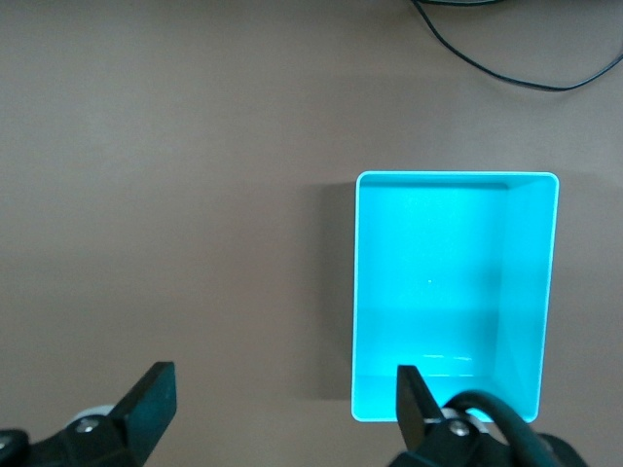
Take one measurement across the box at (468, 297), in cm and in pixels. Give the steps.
Real span ≈ 25.2 cm
Edge pixels: (355, 295), (548, 299)
Apparent span = √((548 − 355)² + (299 − 295)²) = 193 px
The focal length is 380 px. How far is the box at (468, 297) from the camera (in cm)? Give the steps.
Depth = focal length × real span ÷ apparent span = 380 × 25.2 ÷ 193 = 49.6 cm
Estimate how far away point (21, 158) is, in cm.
54.6
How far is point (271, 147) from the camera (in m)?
0.54
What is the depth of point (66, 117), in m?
0.54
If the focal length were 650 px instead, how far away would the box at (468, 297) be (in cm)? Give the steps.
Depth = focal length × real span ÷ apparent span = 650 × 25.2 ÷ 193 = 84.9 cm
